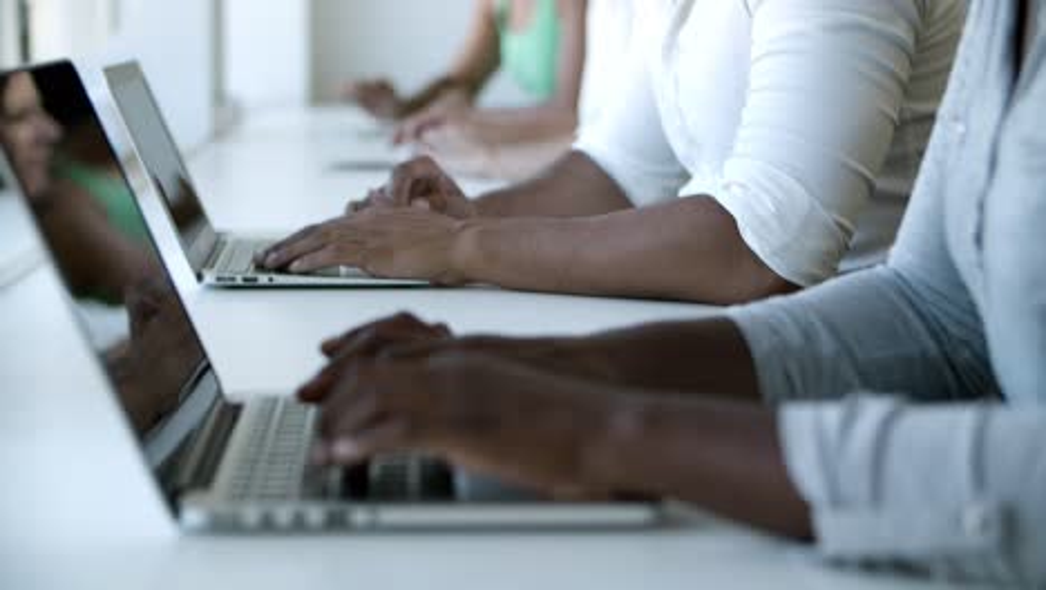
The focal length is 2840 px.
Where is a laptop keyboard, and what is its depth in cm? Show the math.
Pixel: (296, 477)
Edge pixels: (229, 448), (452, 488)
Size in the image = √((452 − 229)² + (488 − 448)²) = 227 px
True size ≈ 11.7 cm
Distance from the camera = focal length × true size / size in the image = 2840 × 11.7 / 227 = 146.4 cm
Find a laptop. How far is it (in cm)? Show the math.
Pixel: (191, 211)
Edge pixels: (106, 77), (372, 287)
Size in the image = √((372 − 106)² + (287 − 77)²) = 339 px
True size ≈ 25.4 cm
Distance from the camera = focal length × true size / size in the image = 2840 × 25.4 / 339 = 212.8 cm
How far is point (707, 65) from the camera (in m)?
2.10
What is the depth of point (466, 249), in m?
2.02
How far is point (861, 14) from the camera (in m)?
1.92
